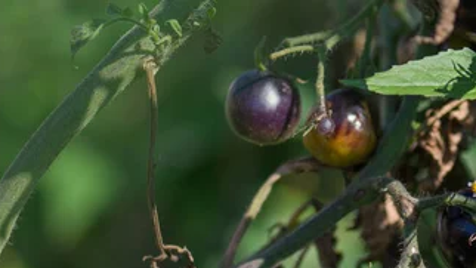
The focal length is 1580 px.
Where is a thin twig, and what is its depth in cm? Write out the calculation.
Pixel: (153, 151)
Edges: (150, 59), (160, 256)
Size in the image = √((160 − 150)² + (256 − 59)²) = 197 px
Actual size ≈ 8.0 cm
Depth = focal length × actual size / size in the image = 1580 × 8.0 / 197 = 64.2 cm
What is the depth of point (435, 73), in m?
0.614
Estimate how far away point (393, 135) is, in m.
0.723
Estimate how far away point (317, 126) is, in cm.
70.3
